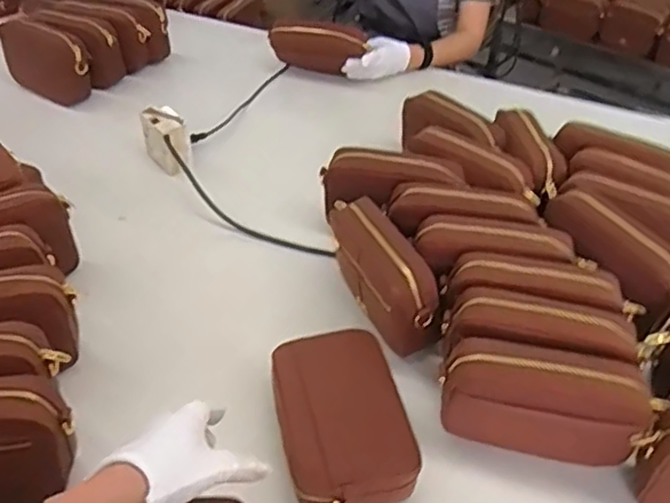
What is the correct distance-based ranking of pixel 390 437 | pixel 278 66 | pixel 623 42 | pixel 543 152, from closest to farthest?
pixel 390 437 < pixel 543 152 < pixel 278 66 < pixel 623 42

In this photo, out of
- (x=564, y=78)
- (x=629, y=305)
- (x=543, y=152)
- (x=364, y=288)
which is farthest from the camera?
(x=564, y=78)

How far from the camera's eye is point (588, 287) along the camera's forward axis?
0.73 m

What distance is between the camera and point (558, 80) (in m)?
2.58

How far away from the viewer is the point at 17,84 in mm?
1260

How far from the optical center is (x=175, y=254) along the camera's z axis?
3.019 ft

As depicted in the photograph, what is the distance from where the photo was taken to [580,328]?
65.6cm

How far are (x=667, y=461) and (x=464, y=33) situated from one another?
3.430 ft

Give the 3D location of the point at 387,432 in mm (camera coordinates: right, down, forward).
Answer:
(50, 176, 639)

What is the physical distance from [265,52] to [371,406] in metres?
0.95

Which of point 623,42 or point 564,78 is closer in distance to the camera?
point 623,42

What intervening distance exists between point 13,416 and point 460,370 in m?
0.41

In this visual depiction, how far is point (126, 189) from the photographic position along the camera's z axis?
1.04 m

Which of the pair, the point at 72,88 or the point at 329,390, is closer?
the point at 329,390

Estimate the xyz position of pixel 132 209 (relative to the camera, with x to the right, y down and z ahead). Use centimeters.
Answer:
(-30.8, -6.3, 100.0)

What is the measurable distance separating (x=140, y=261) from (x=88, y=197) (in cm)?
18.0

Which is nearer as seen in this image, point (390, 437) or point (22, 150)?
point (390, 437)

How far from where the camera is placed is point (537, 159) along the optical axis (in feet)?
3.04

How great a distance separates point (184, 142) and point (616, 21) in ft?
4.74

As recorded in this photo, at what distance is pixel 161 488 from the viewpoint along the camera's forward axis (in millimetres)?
450

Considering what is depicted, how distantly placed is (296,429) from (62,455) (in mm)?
219

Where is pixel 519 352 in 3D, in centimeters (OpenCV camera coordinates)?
(17.9, 9.8, 63.9)

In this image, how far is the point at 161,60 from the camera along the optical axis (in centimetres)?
136.9
